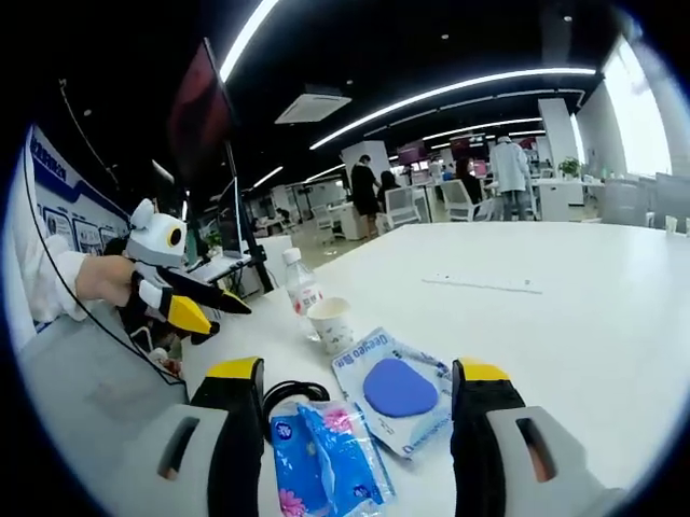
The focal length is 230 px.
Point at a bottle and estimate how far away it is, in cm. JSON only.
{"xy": [303, 288], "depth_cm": 37.8}
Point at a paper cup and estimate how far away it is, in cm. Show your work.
Location: (334, 339)
Edges: (318, 332), (349, 316)
Size in pixels = √((349 - 318)² + (332 - 316)²) = 35 px
Physical size ≈ 5.4 cm
Depth = focal length × physical size / size in pixels = 230 × 5.4 / 35 = 35.5 cm
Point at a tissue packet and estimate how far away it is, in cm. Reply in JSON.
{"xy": [405, 435], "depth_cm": 18.0}
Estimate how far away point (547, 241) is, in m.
0.525
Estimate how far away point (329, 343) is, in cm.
34.5
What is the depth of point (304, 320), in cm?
39.6
